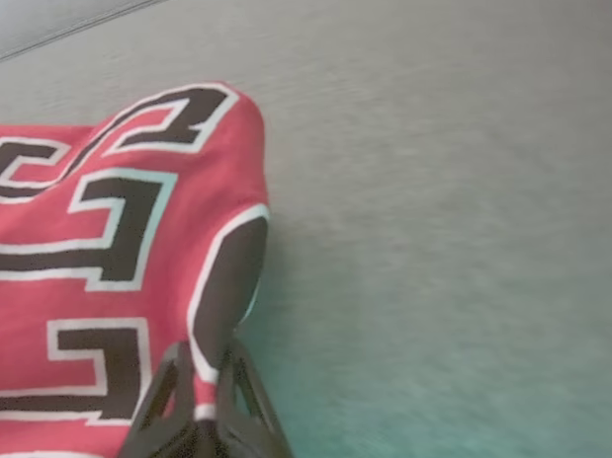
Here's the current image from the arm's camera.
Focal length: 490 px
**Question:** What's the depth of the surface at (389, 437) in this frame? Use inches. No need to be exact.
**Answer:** About 4 in

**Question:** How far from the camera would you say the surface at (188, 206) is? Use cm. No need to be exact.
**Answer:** About 10 cm

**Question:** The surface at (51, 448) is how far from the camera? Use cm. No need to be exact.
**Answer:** About 8 cm

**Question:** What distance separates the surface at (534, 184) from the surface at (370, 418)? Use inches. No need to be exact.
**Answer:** About 3 in

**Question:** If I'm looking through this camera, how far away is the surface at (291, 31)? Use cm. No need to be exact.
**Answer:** About 23 cm

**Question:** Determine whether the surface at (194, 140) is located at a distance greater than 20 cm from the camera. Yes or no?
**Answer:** No

